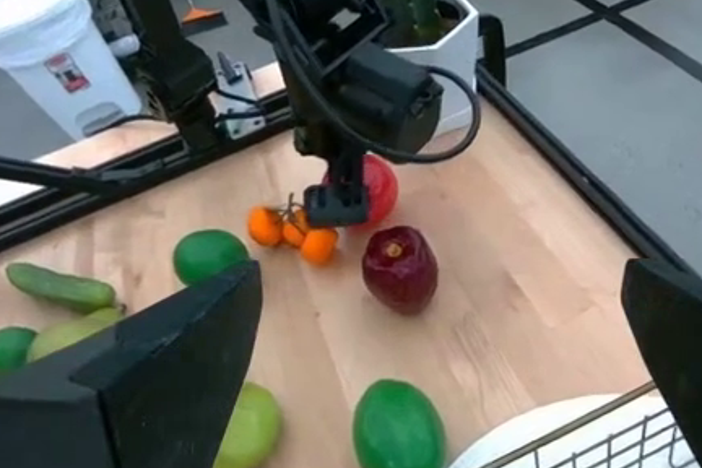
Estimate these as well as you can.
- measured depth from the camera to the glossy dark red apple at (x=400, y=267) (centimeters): 45.1
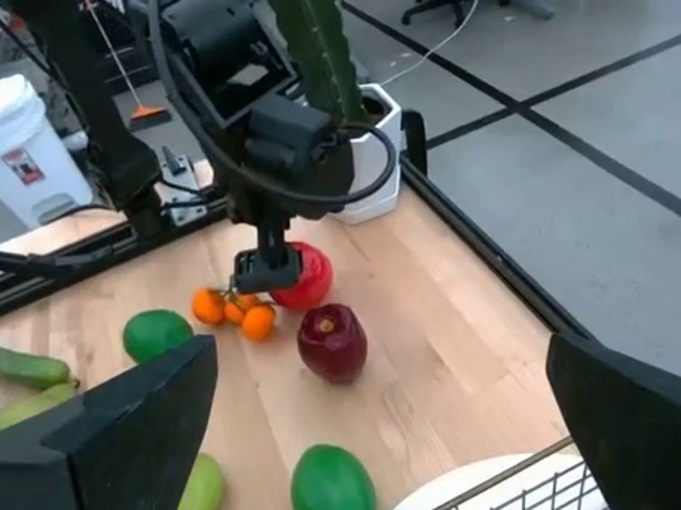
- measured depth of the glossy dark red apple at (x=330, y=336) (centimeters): 45.4
